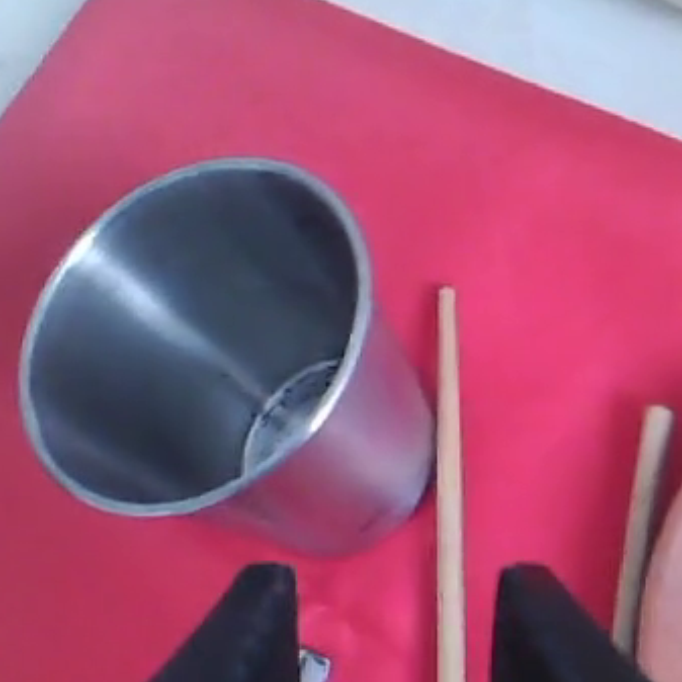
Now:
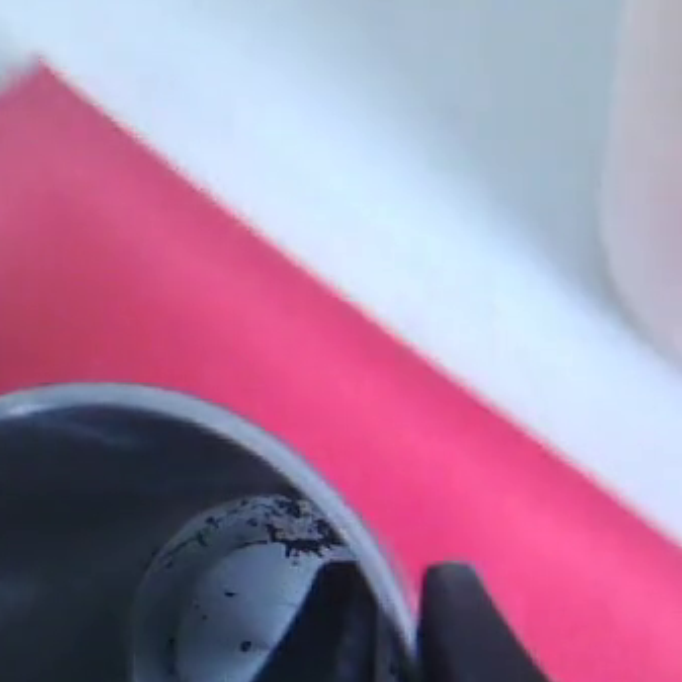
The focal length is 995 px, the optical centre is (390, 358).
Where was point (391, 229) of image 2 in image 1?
out of view
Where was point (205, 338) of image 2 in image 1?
[287, 93]
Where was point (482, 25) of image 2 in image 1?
out of view
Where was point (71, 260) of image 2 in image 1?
[184, 56]
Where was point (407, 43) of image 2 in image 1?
out of view
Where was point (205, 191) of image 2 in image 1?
out of view
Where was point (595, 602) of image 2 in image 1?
[625, 233]
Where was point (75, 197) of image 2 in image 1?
[186, 10]
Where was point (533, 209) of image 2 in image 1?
out of view
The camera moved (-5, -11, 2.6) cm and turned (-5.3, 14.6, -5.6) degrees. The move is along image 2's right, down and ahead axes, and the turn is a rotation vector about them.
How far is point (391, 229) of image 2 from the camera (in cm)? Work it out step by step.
Match in image 1: out of view, so can't triangulate
Depth by eye ≈ 26.7 cm
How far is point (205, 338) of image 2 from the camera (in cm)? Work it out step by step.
Match in image 1: (287, 93)
Lens distortion: small
With the camera's turn undone = (287, 93) rotated by (5.3, -14.6, 5.6) degrees = (45, -51)
Disparity in y = -51 - 338 = -389 px
Pixels from centre = -51 - 358 = -409 px
Depth = (focal length * move down - pixels from centre * move ahead) / disparity = (995 * (-11) - (-409) * 2.6) / (-389) = (-10945 - (-1063.4)) / (-389) = -9881.6 / (-389) = 25.4 cm
